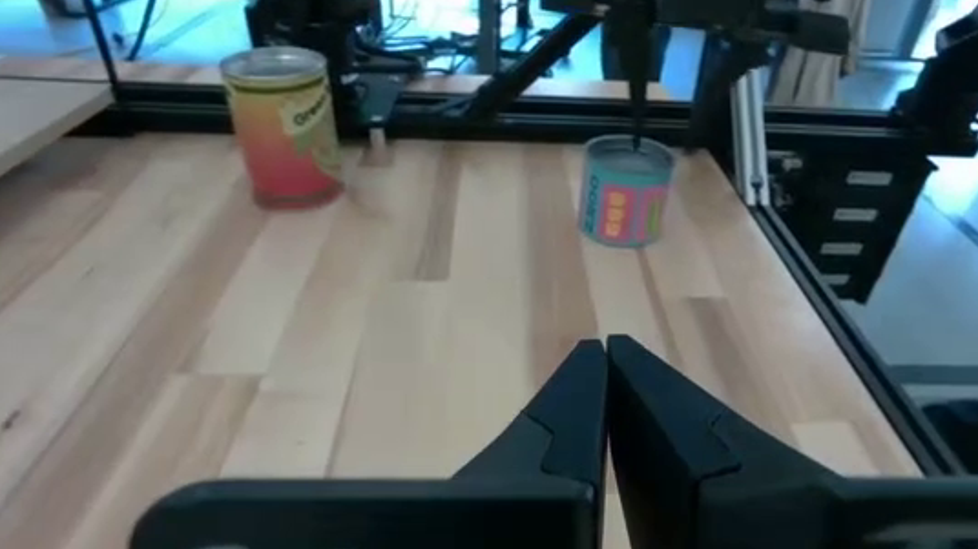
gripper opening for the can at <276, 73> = 6.4 centimeters
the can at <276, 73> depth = 38.8 centimeters
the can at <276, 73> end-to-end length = 11.2 centimeters
